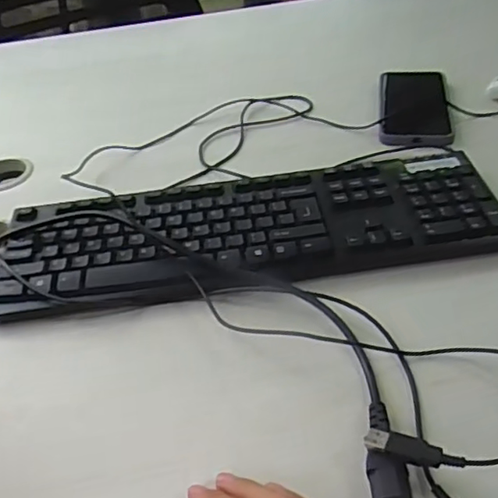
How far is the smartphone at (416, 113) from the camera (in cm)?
70.1
